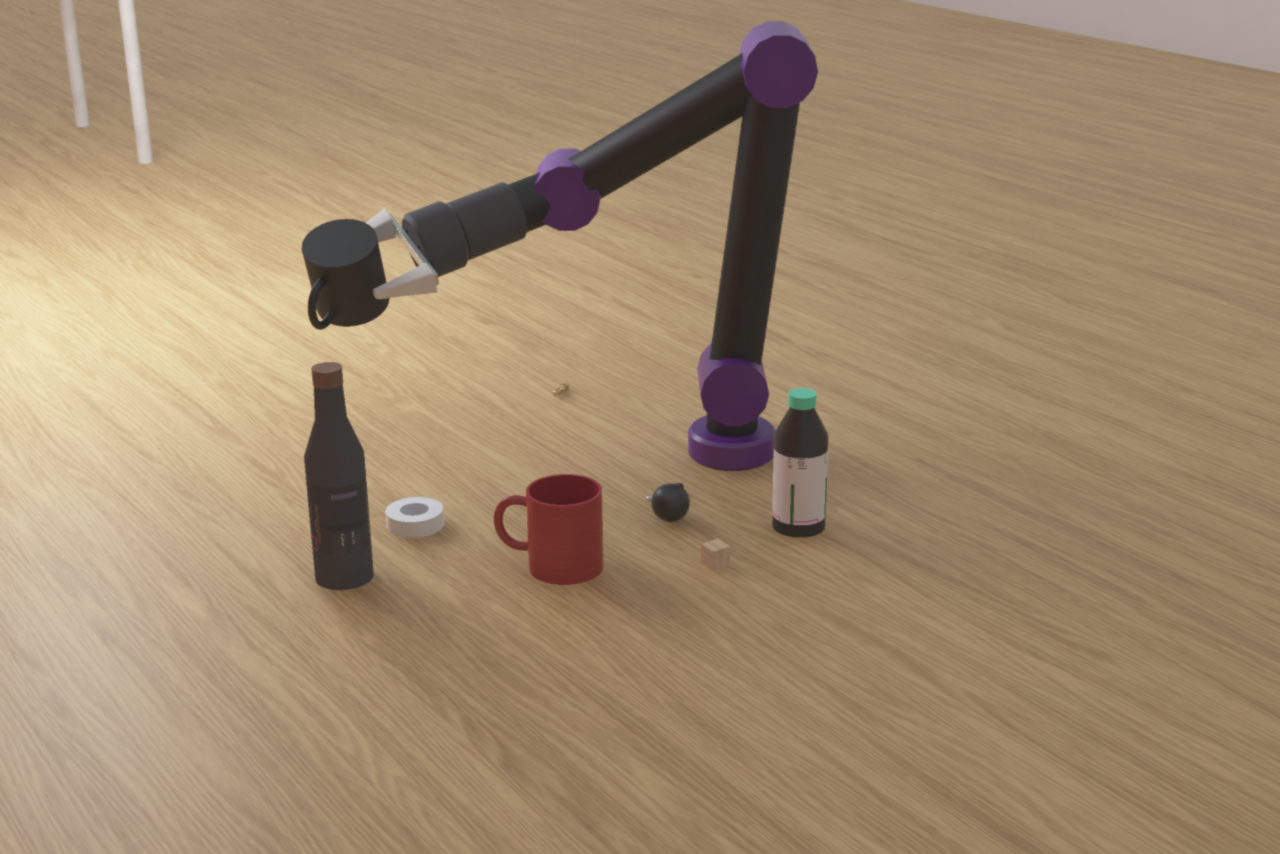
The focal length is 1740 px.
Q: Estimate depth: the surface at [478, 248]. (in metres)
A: 2.00 meters
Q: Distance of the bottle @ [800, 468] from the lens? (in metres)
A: 1.83 meters
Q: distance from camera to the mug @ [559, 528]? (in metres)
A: 1.75 meters
